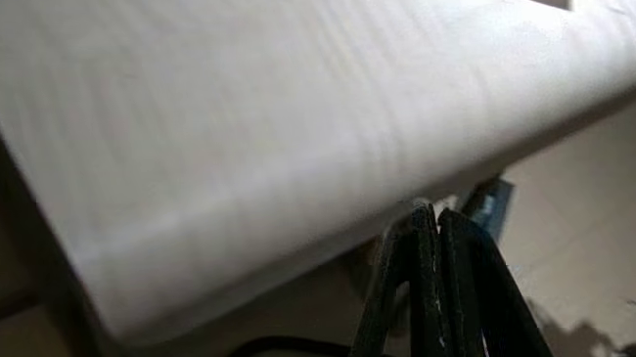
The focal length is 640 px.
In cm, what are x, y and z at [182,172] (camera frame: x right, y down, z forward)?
(-6.4, -0.2, 31.6)

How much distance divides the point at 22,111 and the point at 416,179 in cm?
20.1

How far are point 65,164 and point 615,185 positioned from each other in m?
1.373

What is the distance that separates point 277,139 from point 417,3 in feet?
0.464

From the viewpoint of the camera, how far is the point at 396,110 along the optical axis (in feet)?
1.180

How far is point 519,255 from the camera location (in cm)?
127.8

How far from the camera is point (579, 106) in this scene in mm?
424

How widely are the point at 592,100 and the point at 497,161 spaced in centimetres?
9.0

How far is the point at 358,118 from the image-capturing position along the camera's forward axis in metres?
0.351

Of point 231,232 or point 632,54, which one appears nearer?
point 231,232

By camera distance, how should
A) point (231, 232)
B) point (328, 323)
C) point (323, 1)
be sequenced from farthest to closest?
point (328, 323), point (323, 1), point (231, 232)

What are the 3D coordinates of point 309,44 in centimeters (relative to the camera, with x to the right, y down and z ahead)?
(-0.3, -7.5, 37.3)

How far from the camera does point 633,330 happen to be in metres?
1.212

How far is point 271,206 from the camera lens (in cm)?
31.8

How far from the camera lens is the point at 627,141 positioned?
1497 millimetres

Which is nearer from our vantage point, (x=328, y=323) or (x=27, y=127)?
(x=27, y=127)

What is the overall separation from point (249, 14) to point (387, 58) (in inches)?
3.22

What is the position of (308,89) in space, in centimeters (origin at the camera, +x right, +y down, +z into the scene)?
(-0.4, -4.7, 35.6)

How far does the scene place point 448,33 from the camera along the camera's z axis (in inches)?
15.68

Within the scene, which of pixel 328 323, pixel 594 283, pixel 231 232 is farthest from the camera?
pixel 594 283

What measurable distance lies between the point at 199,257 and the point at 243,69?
0.109 meters

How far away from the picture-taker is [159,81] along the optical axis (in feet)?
1.122

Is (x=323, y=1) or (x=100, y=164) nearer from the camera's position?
(x=100, y=164)
